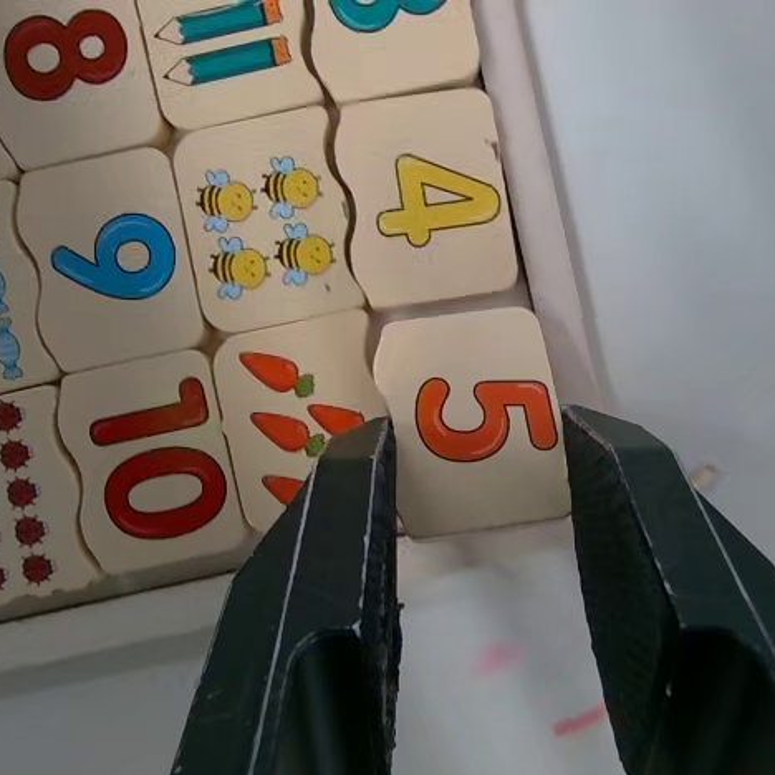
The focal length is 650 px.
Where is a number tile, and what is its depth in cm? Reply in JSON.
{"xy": [466, 380], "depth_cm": 10.4}
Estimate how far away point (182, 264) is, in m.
0.114
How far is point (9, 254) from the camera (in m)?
0.114
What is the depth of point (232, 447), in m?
0.114
